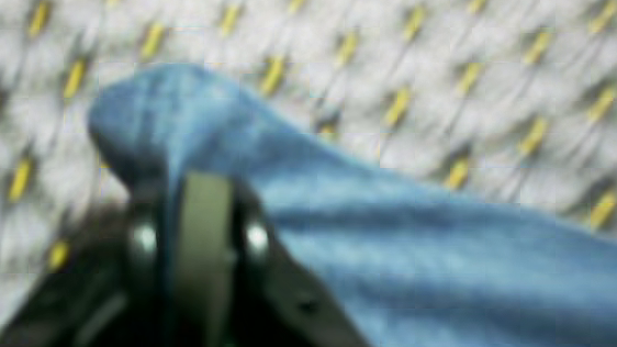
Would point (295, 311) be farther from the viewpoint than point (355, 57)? No.
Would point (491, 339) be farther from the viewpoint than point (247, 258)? Yes.
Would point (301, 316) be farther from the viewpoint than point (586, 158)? No.
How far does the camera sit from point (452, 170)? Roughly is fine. Around 0.18 m.
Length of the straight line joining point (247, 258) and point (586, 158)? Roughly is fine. Around 0.13 m.
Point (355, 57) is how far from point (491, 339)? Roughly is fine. Around 0.10 m.
